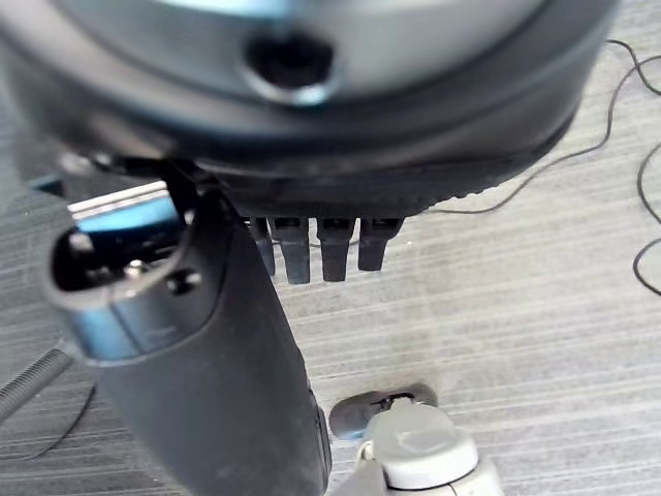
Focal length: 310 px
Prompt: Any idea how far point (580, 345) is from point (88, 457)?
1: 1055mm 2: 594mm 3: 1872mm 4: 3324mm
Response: 1

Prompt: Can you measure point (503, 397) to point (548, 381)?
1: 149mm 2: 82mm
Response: 2

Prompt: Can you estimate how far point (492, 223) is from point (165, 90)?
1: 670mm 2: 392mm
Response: 1

